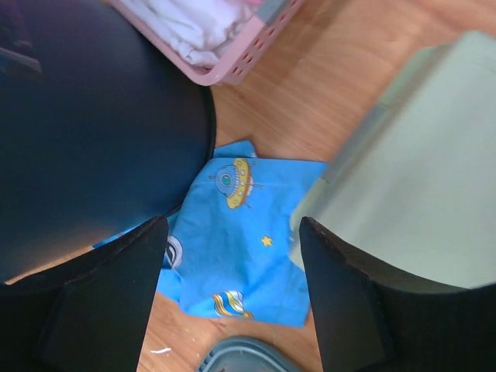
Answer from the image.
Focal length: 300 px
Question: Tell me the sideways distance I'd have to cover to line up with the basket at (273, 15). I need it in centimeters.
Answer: 2.6 cm right

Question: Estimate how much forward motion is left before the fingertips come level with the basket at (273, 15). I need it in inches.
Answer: 5.7 in

